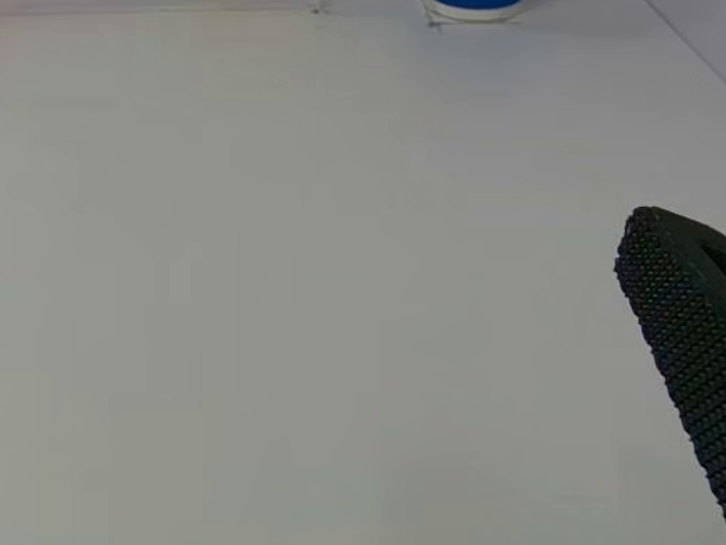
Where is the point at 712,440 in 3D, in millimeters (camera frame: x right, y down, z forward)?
(38, 19, 109)

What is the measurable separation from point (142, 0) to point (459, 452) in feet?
1.213

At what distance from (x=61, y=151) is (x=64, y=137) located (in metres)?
0.012

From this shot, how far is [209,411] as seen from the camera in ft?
0.947

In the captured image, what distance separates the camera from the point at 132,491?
0.856 feet

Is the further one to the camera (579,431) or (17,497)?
(579,431)

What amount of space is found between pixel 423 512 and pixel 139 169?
0.209 meters

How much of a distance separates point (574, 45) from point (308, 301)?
0.883 feet

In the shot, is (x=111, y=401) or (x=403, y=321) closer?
(x=111, y=401)

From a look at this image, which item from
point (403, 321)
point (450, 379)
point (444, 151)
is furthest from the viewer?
point (444, 151)

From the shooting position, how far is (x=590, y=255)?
373 millimetres

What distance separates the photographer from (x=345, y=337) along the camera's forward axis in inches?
12.69

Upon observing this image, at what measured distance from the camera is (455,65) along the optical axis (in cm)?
49.6

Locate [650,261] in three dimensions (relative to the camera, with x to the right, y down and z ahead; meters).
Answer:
(0.036, -0.001, 0.123)

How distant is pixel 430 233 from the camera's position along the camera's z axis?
14.81 inches

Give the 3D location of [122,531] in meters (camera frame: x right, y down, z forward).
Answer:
(-0.069, 0.074, 0.250)

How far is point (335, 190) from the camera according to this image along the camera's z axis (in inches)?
15.56

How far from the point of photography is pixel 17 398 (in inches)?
11.19

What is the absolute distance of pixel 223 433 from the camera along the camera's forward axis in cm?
28.3

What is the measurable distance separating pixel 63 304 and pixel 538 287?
0.178 metres

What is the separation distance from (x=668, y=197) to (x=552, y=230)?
6.1 centimetres

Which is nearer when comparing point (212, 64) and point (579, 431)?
point (579, 431)

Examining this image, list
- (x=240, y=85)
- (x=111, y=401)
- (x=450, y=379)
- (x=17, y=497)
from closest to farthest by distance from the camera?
(x=17, y=497), (x=111, y=401), (x=450, y=379), (x=240, y=85)
